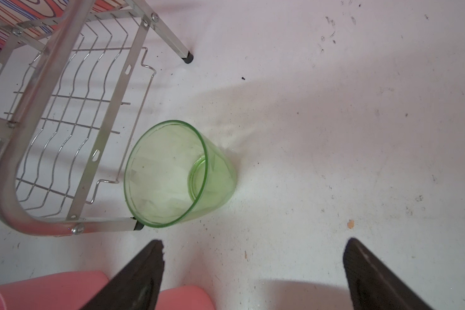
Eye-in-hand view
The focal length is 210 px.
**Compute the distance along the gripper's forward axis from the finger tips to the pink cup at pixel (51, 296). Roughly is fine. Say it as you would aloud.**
Five centimetres.

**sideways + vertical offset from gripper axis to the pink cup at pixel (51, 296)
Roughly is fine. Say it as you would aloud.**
Nineteen centimetres to the left / fourteen centimetres down.

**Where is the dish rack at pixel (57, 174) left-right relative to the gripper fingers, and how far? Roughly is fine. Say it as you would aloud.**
Thirty-two centimetres to the left.

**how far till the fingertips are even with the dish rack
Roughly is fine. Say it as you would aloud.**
Twenty-two centimetres.

